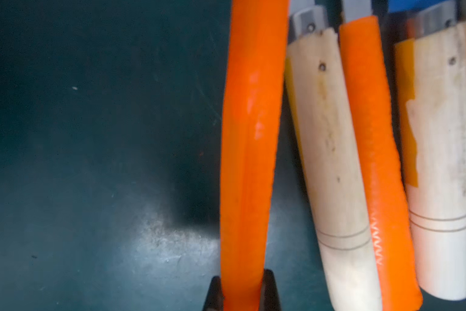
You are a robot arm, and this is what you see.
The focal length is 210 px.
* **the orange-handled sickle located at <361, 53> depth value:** 3.2 inches
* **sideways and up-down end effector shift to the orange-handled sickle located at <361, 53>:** right by 2.1 inches, up by 3.6 inches
